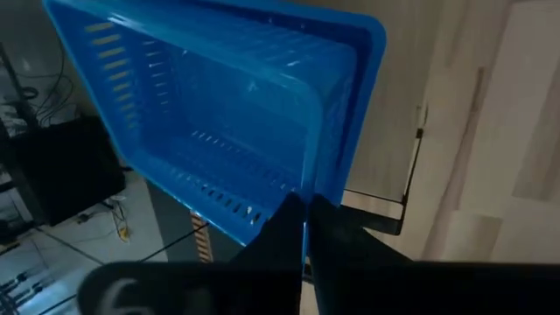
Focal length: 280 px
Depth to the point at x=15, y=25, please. roughly 190 centimetres
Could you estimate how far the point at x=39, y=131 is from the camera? roughly 174 centimetres
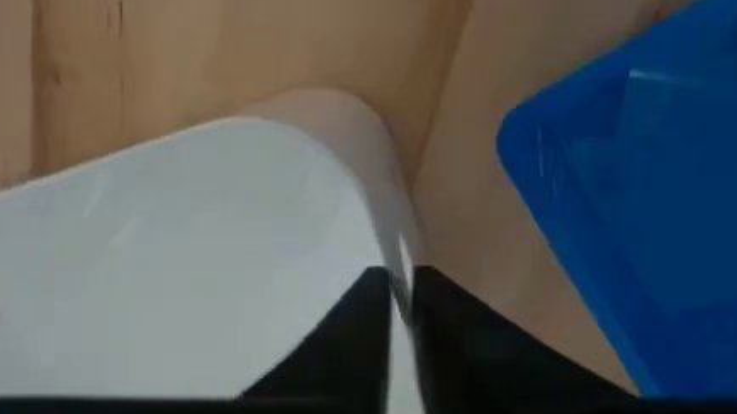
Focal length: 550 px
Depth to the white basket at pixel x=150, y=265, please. roughly 21 centimetres
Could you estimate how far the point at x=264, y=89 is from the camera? roughly 18 centimetres
